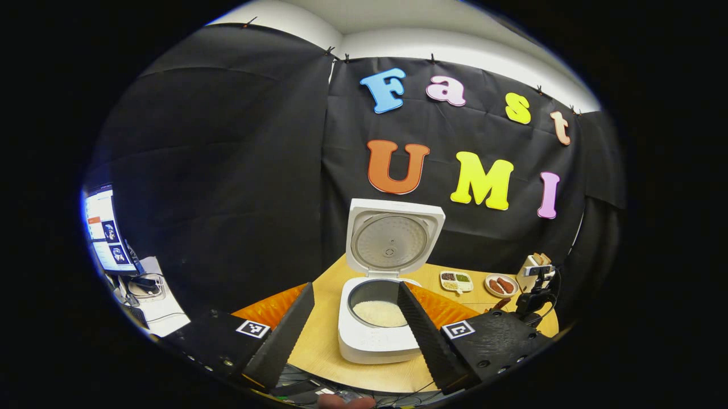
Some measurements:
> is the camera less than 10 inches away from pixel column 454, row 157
Nope.
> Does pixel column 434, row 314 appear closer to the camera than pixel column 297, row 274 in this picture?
Yep.
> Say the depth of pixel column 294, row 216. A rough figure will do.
Around 33 inches.
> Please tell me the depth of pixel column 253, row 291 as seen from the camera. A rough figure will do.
Around 26 inches.
